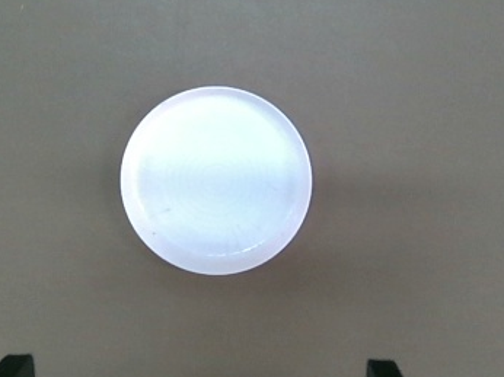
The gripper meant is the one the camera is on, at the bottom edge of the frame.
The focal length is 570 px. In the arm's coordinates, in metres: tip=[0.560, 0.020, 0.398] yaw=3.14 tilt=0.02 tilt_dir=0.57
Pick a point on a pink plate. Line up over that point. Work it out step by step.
Pink plate: pixel (216, 181)
Going straight down, the gripper lands at: (233, 179)
Error right in the picture ≈ -0.016 m
Error up in the picture ≈ -0.001 m
Picture right, in the arm's axes = (cos(yaw), sin(yaw)) = (cos(3.14), sin(3.14)) = (-1.000, 0.002)
Picture up, in the arm's axes = (-sin(yaw), cos(yaw)) = (-0.002, -1.000)
Move = error right · picture right + error up · picture up = -0.016 · (-1.000, 0.002) + (-0.001) · (-0.002, -1.000) = (0.016, 0.001) m
Target = tip + move = (0.560, 0.020) + (0.016, 0.001) = (0.576, 0.021) m
Distance to move = √(0.016² + 0.001²) = 0.016 m
Lined up before the move (within 0.02 m)? 0.016 < 0.02, so yes
